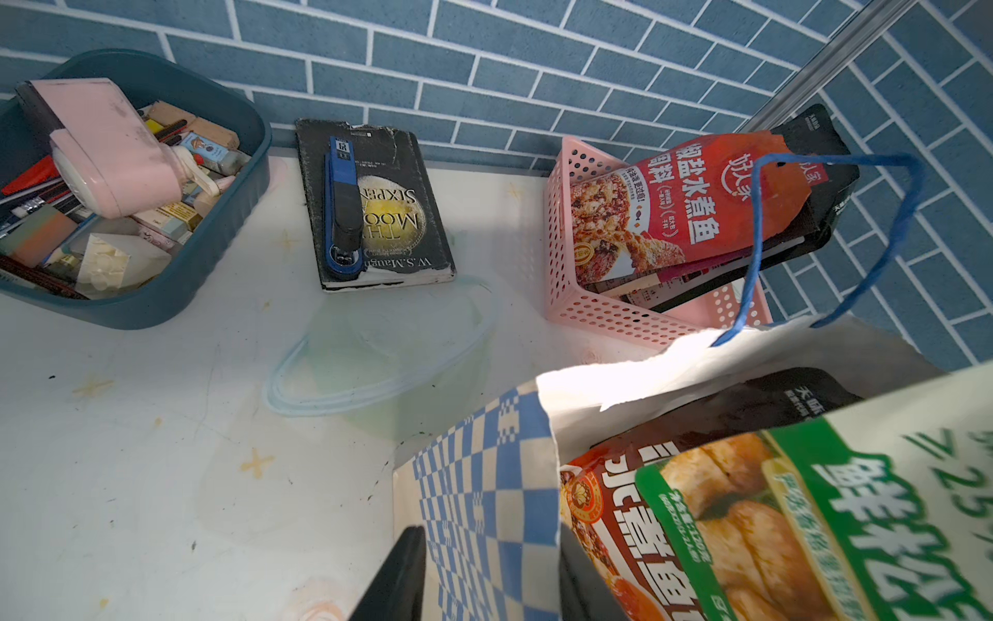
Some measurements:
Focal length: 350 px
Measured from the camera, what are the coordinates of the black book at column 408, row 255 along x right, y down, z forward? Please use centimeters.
[-8.9, -8.1, 40.0]
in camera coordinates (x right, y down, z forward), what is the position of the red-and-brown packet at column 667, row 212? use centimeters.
[22.1, -13.5, 42.1]
